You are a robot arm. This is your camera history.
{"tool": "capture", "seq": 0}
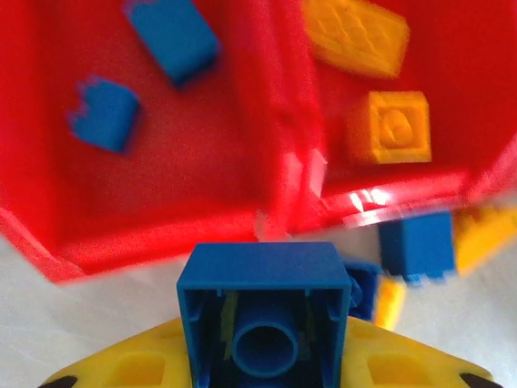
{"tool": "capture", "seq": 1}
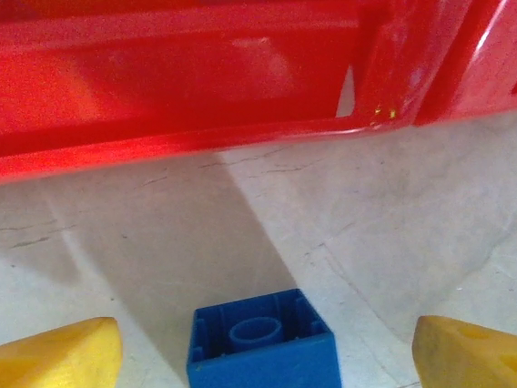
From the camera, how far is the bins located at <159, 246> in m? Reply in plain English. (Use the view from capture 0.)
About 0.175 meters.
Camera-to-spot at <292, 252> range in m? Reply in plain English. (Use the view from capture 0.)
0.074 meters or so.
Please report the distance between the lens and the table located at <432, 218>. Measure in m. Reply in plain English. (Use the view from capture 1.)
I'd estimate 0.109 meters.
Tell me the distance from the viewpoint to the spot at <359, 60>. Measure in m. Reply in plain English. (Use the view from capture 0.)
Maybe 0.209 meters.
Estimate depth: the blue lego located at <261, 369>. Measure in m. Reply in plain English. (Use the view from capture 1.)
Close to 0.073 meters.
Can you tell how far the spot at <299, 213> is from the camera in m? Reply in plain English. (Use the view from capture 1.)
About 0.104 meters from the camera.
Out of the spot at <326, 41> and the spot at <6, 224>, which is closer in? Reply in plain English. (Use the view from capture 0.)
The spot at <6, 224> is closer to the camera.
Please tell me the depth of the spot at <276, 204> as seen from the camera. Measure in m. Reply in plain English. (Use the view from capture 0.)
The depth is 0.165 meters.
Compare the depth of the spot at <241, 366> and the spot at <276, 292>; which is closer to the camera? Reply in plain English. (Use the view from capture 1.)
The spot at <241, 366>, it seems.
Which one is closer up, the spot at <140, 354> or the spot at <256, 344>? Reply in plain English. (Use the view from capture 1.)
That's the spot at <256, 344>.
